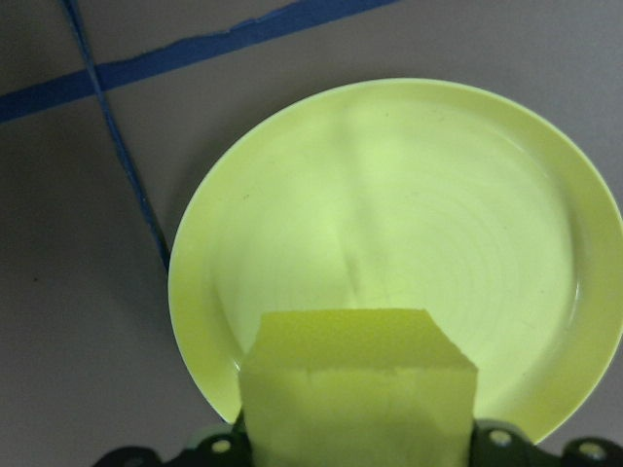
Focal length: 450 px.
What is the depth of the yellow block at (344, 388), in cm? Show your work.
Real size ≈ 5.7 cm
Edges: (240, 388), (476, 388)
Apparent size = 476 − 240 = 236 px
Distance = focal length × real size / apparent size = 450 × 5.7 / 236 = 10.9 cm
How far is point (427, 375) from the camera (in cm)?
10.7
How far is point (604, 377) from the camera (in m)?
0.220
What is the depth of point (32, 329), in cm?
22.8
